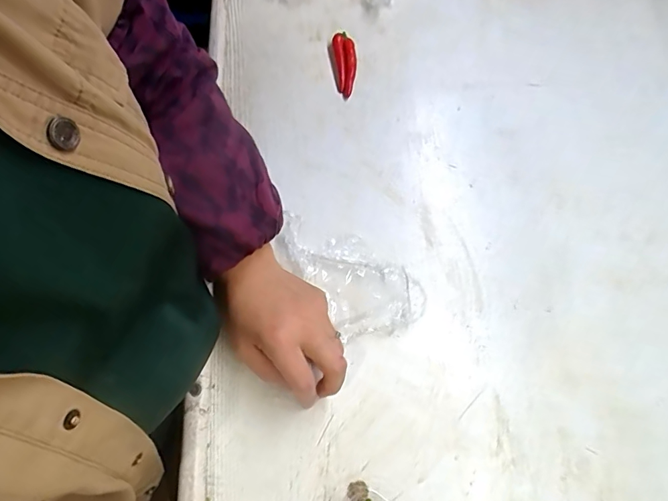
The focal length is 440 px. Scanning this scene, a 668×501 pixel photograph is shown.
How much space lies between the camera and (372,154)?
0.460 meters

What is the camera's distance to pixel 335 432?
1.179ft

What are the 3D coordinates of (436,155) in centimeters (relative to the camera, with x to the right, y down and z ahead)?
(10.4, -9.9, 46.9)

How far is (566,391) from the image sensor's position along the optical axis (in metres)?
0.393

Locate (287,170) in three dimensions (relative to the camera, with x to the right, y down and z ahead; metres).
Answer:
(-0.047, -0.080, 0.438)

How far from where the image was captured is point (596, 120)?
47.7 cm

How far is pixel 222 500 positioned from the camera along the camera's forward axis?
33.2cm

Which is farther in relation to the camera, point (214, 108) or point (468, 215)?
point (468, 215)

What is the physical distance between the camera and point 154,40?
29.9 centimetres

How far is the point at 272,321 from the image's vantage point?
12.60 inches

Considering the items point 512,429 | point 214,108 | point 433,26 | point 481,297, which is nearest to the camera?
point 214,108

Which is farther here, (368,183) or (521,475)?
(368,183)

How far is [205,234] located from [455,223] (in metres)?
0.248

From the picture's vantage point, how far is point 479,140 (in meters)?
0.472

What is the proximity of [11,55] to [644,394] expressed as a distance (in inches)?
19.63

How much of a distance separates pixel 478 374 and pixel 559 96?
31.1 centimetres

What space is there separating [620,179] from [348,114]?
0.276 m

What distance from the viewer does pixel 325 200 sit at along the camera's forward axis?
426 millimetres

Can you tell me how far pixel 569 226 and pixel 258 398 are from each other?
1.089 feet

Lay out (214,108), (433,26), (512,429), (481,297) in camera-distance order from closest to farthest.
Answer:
(214,108)
(512,429)
(481,297)
(433,26)

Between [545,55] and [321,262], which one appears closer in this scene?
[321,262]

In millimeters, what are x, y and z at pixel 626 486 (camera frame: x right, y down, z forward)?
(229, 187, 373)

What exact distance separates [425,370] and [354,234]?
136mm
